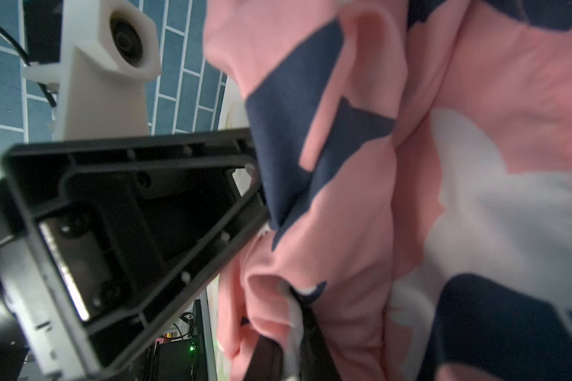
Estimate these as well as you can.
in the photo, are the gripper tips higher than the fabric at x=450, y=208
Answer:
No.
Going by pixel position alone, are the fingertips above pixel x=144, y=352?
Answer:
Yes.
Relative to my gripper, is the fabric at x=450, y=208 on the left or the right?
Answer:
Right.
